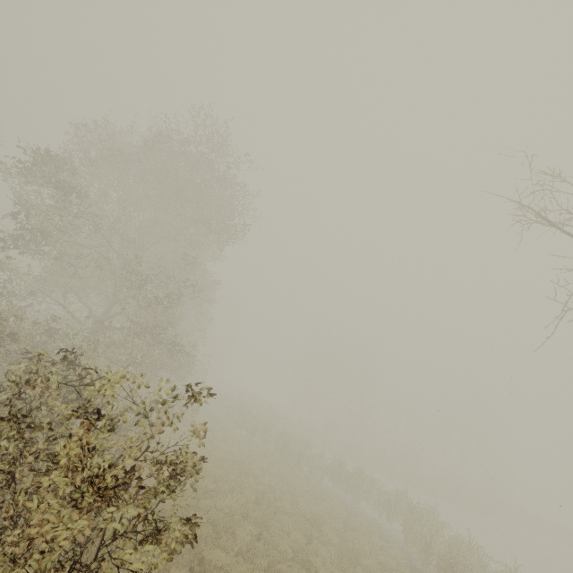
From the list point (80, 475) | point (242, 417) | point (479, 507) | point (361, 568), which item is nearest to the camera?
point (80, 475)

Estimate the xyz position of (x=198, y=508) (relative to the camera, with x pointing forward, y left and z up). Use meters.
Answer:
(9.88, 3.04, -7.64)

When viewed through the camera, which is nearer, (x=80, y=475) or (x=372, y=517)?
(x=80, y=475)

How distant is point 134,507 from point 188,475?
74 centimetres

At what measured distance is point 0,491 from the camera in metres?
3.44

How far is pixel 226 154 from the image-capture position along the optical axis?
18969 millimetres

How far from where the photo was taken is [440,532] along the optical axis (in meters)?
14.4

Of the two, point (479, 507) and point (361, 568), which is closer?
point (361, 568)

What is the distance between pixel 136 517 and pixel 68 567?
1.08 meters

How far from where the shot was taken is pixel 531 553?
23344mm

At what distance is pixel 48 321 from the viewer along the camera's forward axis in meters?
14.1

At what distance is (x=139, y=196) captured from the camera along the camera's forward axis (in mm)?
20344

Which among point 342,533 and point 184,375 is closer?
point 342,533

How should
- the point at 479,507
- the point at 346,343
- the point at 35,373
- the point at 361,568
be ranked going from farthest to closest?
the point at 346,343
the point at 479,507
the point at 361,568
the point at 35,373

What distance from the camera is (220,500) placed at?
10.0 metres

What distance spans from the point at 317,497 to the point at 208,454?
5.92 metres

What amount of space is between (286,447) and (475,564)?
1105 centimetres

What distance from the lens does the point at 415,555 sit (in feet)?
44.3

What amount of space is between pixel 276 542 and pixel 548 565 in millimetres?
27561
